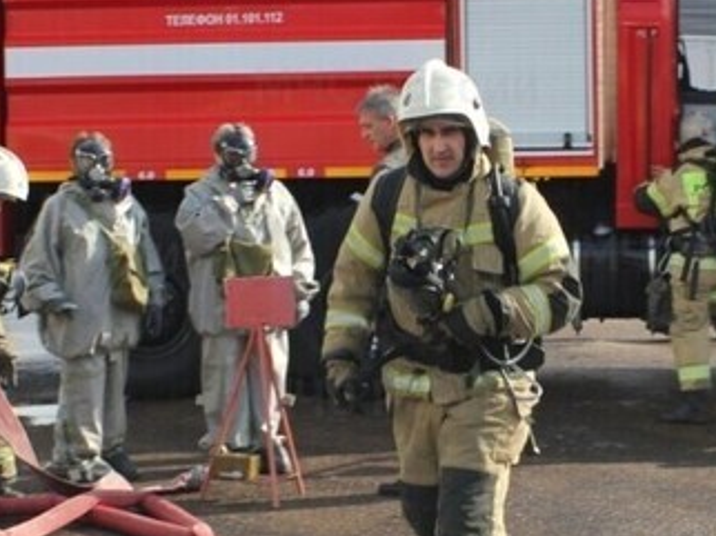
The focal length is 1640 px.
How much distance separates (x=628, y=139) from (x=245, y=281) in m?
3.04

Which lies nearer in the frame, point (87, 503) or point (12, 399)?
point (87, 503)

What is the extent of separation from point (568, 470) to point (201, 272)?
6.70ft

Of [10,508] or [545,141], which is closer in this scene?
[10,508]

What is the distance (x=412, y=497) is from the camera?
4.98m

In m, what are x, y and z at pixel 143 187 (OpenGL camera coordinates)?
(-1.31, 0.49, -10.18)

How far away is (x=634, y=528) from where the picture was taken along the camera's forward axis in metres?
6.80

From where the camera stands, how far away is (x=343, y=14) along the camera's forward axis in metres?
9.83

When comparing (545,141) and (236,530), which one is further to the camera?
(545,141)

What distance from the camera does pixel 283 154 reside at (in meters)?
9.91

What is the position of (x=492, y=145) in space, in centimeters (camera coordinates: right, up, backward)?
(43, 39, -530)

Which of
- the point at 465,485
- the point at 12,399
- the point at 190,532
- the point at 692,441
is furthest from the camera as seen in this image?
the point at 12,399

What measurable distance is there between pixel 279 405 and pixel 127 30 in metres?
3.27

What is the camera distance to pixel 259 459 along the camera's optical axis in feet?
26.3

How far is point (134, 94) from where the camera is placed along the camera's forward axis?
10036mm

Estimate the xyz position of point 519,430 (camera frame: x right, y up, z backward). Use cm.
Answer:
(48, -48, -482)

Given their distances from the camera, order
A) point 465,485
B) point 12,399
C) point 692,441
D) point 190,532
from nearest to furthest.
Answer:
point 465,485, point 190,532, point 692,441, point 12,399

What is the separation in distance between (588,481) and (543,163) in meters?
2.57

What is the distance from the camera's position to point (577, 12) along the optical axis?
9707 mm

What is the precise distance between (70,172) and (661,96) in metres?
3.59

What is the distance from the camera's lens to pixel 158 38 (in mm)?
9989

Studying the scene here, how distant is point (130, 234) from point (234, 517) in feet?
4.66

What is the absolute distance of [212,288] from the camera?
317 inches
